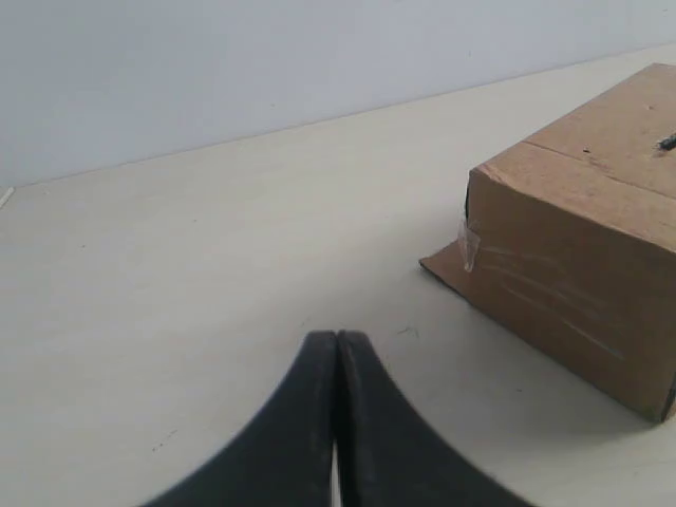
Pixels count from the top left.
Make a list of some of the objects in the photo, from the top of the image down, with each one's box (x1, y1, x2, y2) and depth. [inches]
- brown cardboard box: [421, 64, 676, 421]; 10.4 in
- small black object: [658, 133, 676, 151]; 11.5 in

